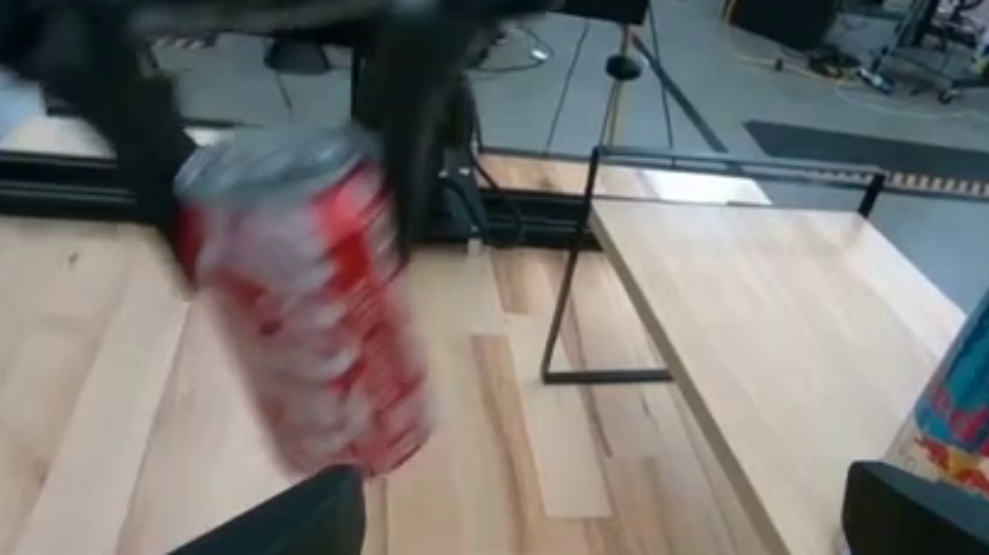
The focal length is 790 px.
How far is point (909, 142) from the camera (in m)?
3.573
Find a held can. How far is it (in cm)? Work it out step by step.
Pixel: (305, 305)
Edges: (221, 323), (395, 287)
Span in pixels = sqrt((395 - 221)^2 + (323 - 287)^2) = 178 px
Actual span ≈ 5.4 cm
Distance from the camera = focal length * actual span / span in pixels = 790 * 5.4 / 178 = 24.0 cm
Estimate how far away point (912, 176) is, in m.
3.244
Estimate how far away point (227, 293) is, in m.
0.238
